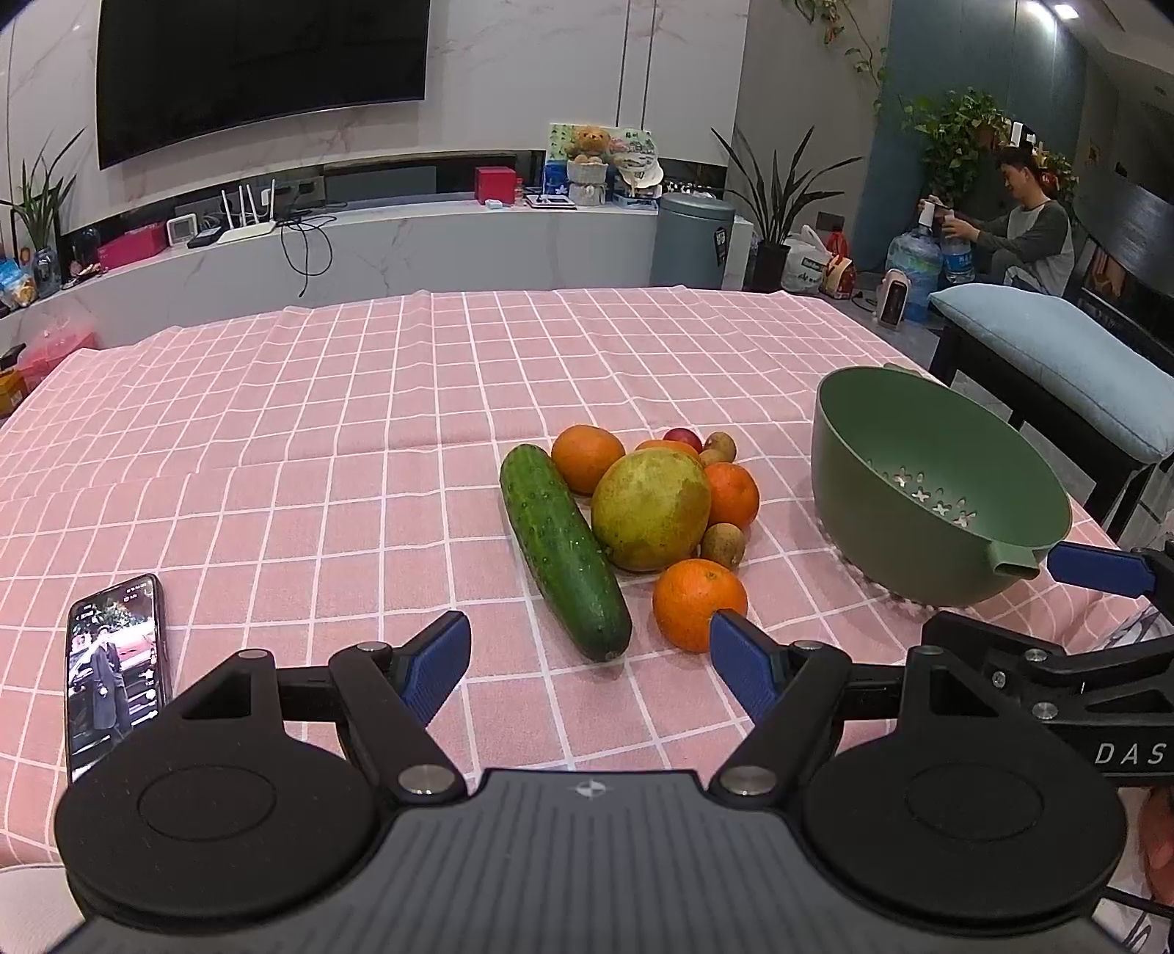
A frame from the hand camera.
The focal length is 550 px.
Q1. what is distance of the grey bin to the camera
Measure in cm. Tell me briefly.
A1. Its depth is about 152.7 centimetres.

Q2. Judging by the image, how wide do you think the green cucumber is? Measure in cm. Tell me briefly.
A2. Somewhere near 3.5 centimetres.

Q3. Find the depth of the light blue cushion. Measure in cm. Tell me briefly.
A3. Estimated at 51.9 centimetres.

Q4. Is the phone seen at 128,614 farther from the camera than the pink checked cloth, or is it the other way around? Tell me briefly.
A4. The more distant is the pink checked cloth.

